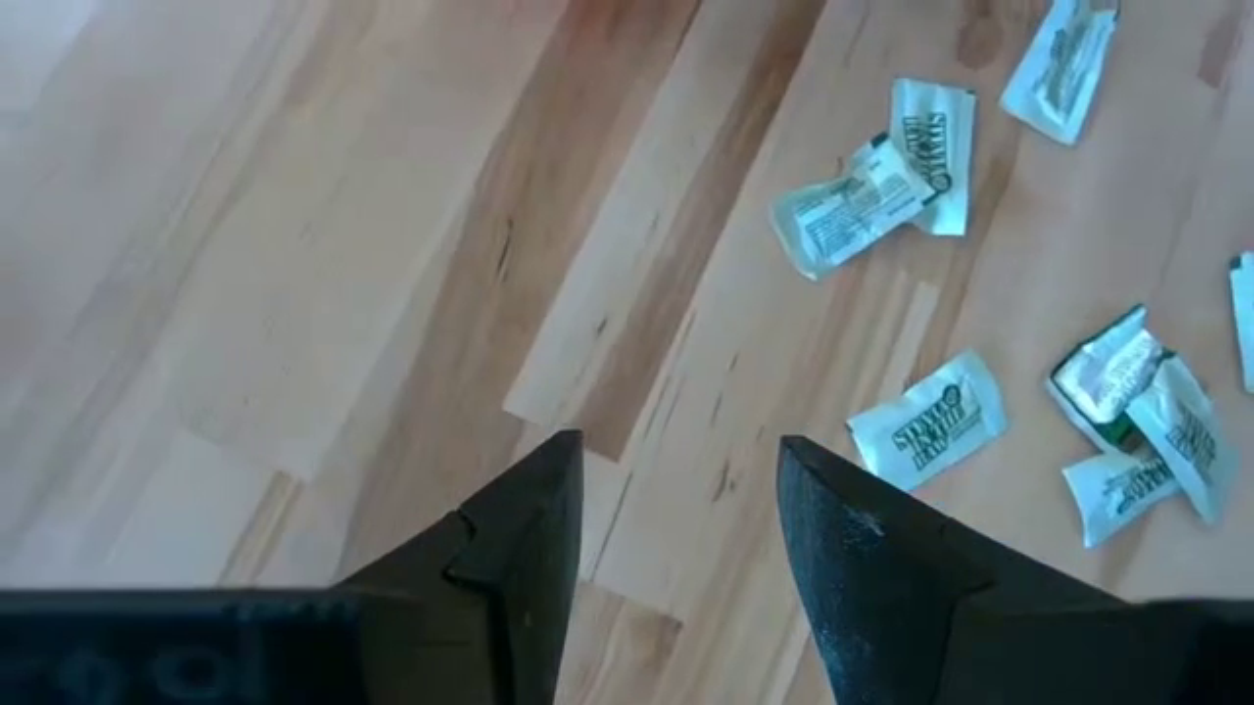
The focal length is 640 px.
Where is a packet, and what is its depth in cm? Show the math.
Pixel: (921, 431)
Edges: (910, 388), (954, 462)
Apparent size = sqrt((954 - 910)**2 + (462 - 388)**2) = 86 px
Physical size ~ 3.3 cm
Depth = focal length * physical size / apparent size = 640 * 3.3 / 86 = 24.6 cm
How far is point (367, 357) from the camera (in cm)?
20.7
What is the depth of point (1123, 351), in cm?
24.9
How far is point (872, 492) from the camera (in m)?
0.084
